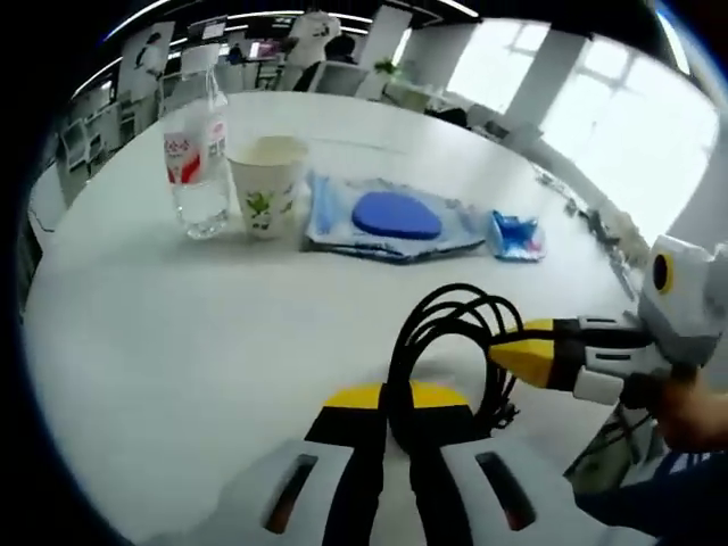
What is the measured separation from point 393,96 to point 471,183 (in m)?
3.00

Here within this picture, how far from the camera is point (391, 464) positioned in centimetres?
12.3

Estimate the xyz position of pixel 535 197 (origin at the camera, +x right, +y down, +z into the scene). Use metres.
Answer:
(0.445, -0.251, 0.599)

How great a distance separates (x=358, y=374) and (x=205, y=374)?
11.1 cm

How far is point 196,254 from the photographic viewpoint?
0.17 m

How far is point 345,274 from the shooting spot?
0.687ft

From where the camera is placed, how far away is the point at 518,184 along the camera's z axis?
604mm

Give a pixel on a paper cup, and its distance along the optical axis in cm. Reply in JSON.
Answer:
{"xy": [266, 182], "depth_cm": 15.8}

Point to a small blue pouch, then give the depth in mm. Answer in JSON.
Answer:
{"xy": [515, 234], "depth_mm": 339}

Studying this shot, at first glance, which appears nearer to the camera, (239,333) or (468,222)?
(239,333)

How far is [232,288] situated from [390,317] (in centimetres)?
13.4

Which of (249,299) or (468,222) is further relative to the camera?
(468,222)

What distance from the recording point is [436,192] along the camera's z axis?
366 mm

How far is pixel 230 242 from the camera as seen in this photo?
19.1 cm

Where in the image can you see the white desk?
(171, 329)

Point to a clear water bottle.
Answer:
(196, 154)

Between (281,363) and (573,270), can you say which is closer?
(281,363)

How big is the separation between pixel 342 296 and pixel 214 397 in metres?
0.13

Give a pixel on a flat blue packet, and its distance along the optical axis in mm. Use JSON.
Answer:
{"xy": [393, 218], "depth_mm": 260}

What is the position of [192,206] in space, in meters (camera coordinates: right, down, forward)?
(-0.170, -0.065, 0.152)

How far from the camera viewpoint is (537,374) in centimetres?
11.9

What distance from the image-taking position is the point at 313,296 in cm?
18.7
